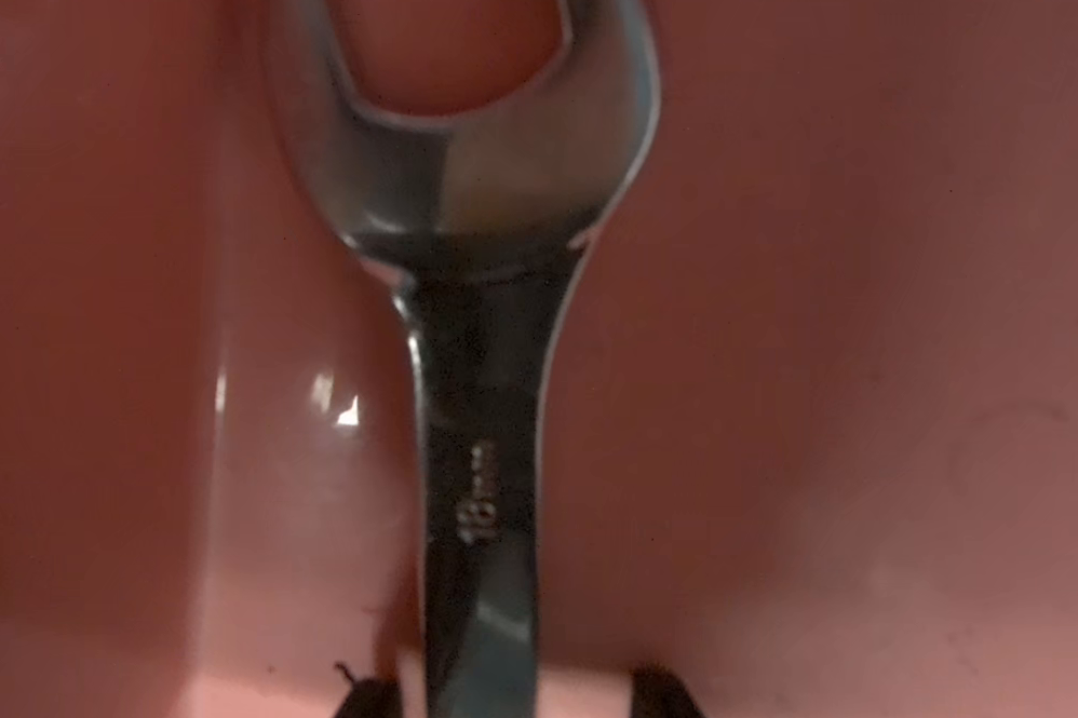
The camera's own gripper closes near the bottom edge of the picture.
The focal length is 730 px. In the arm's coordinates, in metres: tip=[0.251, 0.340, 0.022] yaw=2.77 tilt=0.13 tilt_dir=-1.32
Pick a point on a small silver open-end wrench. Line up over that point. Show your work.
Small silver open-end wrench: at (477, 464)
Going straight down, the gripper lands at: (523, 716)
Error right in the picture ≈ -0.005 m
Error up in the picture ≈ 0.038 m
Picture right, in the arm's axes = (cos(yaw), sin(yaw)) = (cos(2.77), sin(2.77)) = (-0.932, 0.363)
Picture up, in the arm's axes = (-sin(yaw), cos(yaw)) = (-0.363, -0.932)
Move = error right * picture right + error up * picture up = -0.005 * (-0.932, 0.363) + 0.038 * (-0.363, -0.932) = (-0.009, -0.037) m
New position = tip + move = (0.251, 0.340) + (-0.009, -0.037) = (0.242, 0.303) m
Length of the move = sqrt((-0.009)^2 + (-0.037)^2) = 0.038 m
Lined up already (within 0.02 m)? 0.038 >= 0.02, so no
